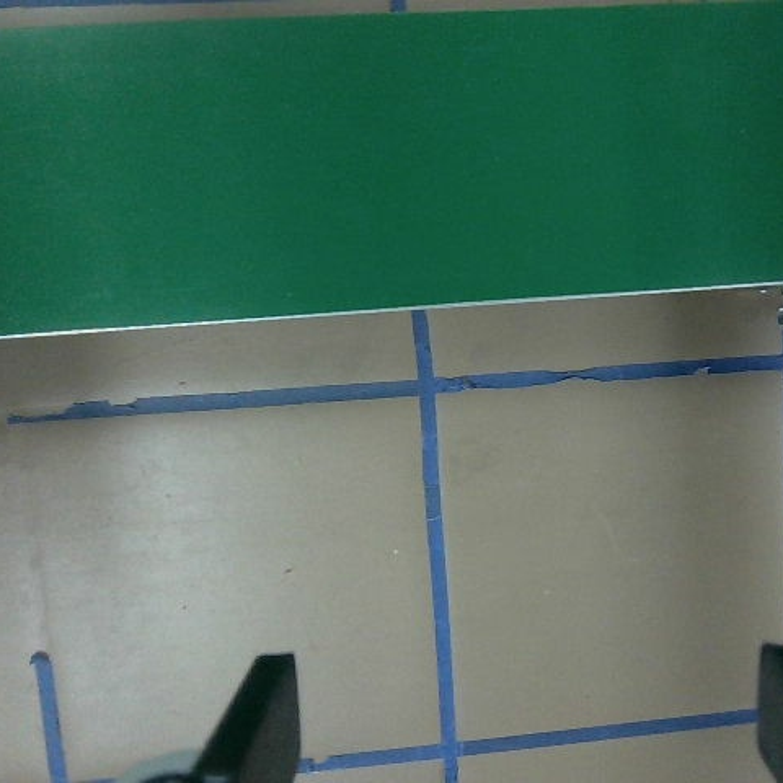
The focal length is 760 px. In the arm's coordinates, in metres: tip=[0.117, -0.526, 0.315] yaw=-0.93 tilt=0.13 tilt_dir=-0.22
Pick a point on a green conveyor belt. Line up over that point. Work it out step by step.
Green conveyor belt: pixel (431, 163)
Spot straight below the gripper: (439, 469)
Gap right in the picture: about -0.004 m
Gap up in the picture: about 0.170 m
Picture right, in the arm's axes = (cos(yaw), sin(yaw)) = (cos(-0.93), sin(-0.93)) = (0.598, -0.802)
Picture up, in the arm's axes = (-sin(yaw), cos(yaw)) = (0.802, 0.598)
Move = gap right * picture right + gap up * picture up = -0.004 * (0.598, -0.802) + 0.170 * (0.802, 0.598) = (0.134, 0.105) m
Target = tip + move = (0.117, -0.526) + (0.134, 0.105) = (0.251, -0.421) m
Length of the move = sqrt(0.134^2 + 0.105^2) = 0.170 m
Lined up before the move (within 0.02 m)? 0.170 >= 0.02, so no
